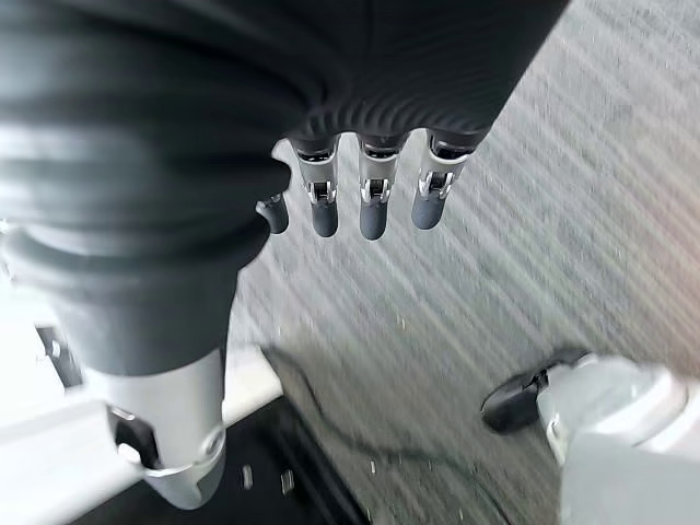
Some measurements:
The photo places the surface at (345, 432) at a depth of 684 millimeters.
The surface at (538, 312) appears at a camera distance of 588 millimeters.
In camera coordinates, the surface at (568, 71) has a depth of 581 millimeters.
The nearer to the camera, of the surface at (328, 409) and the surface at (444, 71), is the surface at (444, 71).
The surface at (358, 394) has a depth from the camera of 678 millimeters.
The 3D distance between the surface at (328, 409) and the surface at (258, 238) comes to 685 millimeters.
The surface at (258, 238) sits 66 millimeters from the camera.
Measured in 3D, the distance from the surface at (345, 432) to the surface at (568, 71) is 761 millimeters.
